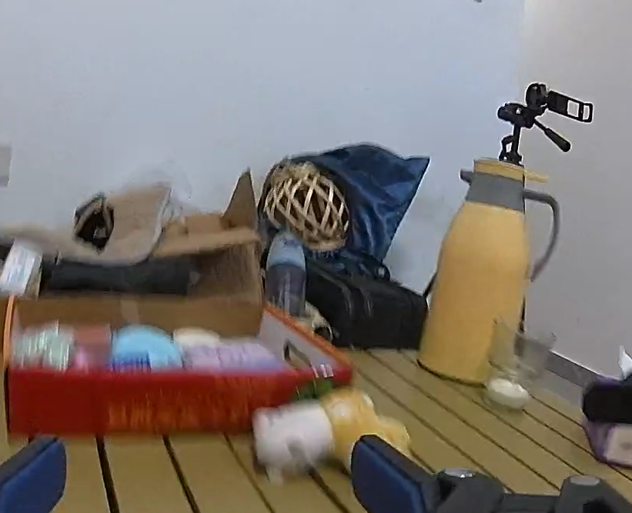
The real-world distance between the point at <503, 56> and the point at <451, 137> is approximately 0.3 m.
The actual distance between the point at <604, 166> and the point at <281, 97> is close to 1.7 m.
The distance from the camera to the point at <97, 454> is 0.4 m.
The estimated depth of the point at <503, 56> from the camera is 1.6 m.
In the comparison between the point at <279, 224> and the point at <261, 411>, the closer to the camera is the point at <261, 411>.
